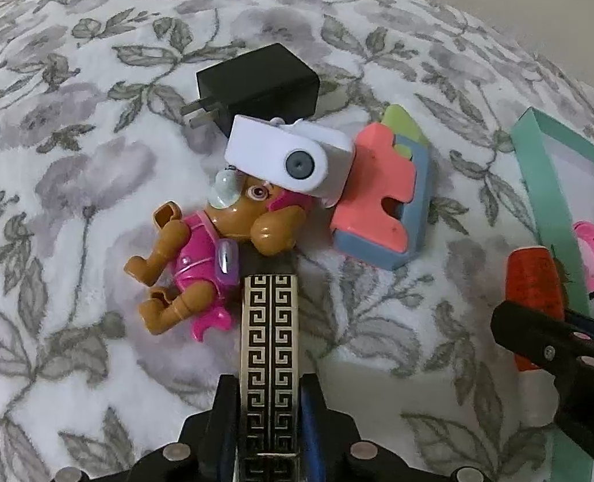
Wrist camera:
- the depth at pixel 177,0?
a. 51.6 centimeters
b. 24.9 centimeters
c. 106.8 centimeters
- b.
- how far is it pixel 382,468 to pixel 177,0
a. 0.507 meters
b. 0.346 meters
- b.
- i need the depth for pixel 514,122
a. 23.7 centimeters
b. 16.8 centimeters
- a.
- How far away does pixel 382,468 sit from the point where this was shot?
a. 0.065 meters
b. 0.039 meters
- a.
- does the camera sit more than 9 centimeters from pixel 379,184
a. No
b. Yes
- b.
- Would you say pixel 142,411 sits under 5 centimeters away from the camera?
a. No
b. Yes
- a.
